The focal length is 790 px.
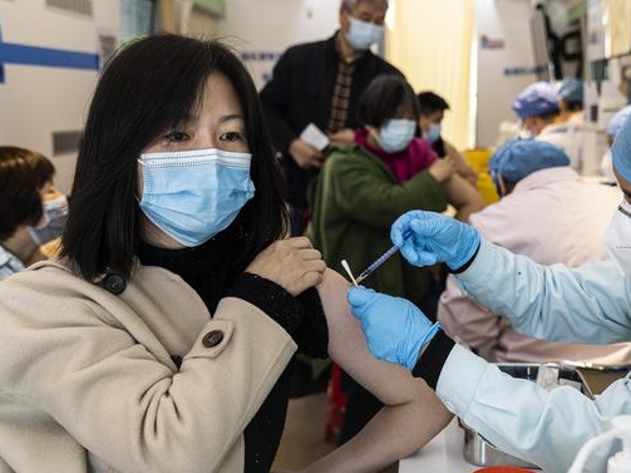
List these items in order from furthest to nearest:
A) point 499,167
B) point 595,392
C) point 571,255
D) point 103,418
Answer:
point 499,167 > point 571,255 > point 595,392 > point 103,418

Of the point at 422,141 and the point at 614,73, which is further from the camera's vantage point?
the point at 614,73

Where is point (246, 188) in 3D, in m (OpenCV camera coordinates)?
(-0.11, -0.08, 1.31)

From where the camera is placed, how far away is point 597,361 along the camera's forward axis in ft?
6.85

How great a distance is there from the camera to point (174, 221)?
1.26 m

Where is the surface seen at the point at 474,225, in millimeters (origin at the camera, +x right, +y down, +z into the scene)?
(490, -35, 2453)

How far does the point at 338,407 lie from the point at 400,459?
81.1 inches

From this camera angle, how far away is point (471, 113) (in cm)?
900

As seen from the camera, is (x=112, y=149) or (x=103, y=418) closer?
(x=103, y=418)

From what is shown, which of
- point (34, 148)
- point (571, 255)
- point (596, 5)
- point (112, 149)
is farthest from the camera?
point (596, 5)

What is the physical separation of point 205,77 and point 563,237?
4.75ft

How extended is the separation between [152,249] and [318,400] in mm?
2687

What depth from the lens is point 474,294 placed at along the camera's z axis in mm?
1508

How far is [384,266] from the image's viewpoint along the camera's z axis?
2855mm

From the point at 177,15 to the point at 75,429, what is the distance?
5778 millimetres

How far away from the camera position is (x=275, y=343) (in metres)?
1.13

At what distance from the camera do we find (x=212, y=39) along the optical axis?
131cm

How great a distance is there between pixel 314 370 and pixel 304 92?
4.24ft

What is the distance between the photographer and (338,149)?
9.85ft

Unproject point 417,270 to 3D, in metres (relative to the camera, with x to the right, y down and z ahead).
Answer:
(0.38, 0.13, 2.95)

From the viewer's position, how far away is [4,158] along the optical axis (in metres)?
2.44

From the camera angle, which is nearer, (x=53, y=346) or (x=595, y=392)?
(x=53, y=346)

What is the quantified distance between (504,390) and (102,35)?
3.72m
